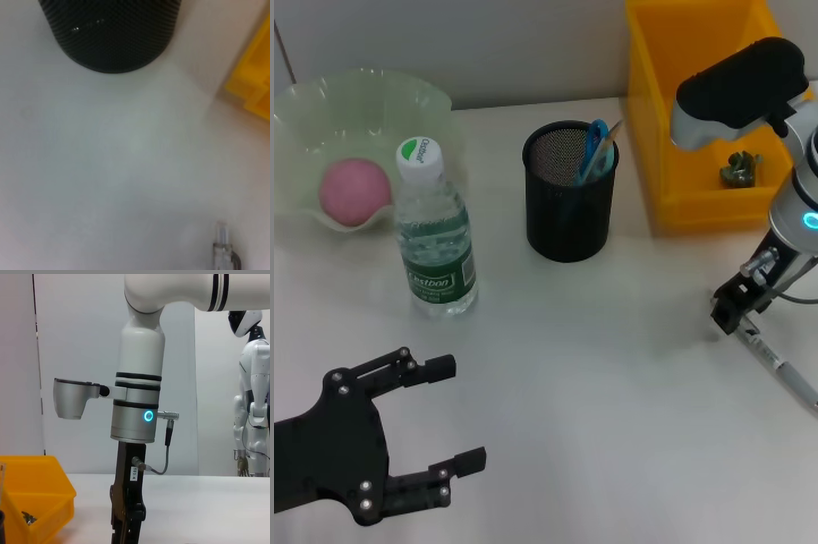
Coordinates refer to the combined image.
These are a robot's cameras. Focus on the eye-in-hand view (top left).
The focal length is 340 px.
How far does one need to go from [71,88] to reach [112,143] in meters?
0.042

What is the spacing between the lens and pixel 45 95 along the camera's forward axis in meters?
0.208

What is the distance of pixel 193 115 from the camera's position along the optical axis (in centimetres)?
20.6

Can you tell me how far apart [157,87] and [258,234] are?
10.4 cm

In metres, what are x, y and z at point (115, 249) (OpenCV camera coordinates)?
(-0.011, 0.064, 0.191)

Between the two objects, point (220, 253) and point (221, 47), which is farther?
point (221, 47)

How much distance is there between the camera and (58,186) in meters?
0.198

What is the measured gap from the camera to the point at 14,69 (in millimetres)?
210

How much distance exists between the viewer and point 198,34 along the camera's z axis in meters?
0.216

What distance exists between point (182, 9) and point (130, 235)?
14.4cm

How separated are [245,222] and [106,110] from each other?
0.341 ft

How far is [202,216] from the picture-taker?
0.640 feet

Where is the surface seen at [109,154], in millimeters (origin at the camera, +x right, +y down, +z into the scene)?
(-15, 12, 201)

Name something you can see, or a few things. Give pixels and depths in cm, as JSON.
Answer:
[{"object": "pen holder", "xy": [109, 34], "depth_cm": 16.4}]

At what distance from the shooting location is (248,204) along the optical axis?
196 millimetres

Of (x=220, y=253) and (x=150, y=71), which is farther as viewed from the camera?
(x=150, y=71)

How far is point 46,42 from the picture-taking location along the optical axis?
214mm
